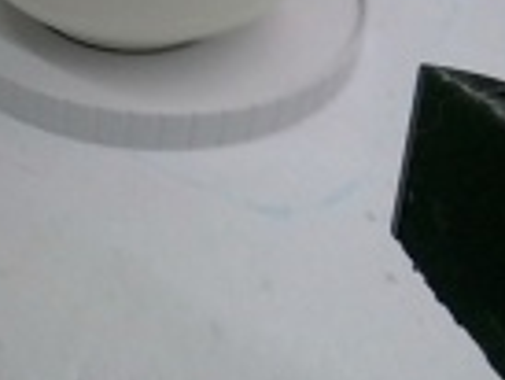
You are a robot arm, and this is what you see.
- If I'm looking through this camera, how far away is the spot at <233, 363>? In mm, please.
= 208
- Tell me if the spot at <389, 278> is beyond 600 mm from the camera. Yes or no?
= no
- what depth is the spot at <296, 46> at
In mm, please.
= 290
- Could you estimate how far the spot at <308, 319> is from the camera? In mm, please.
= 223
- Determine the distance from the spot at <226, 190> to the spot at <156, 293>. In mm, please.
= 47
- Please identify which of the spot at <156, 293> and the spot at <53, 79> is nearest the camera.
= spot at <156, 293>
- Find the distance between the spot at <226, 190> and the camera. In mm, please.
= 251
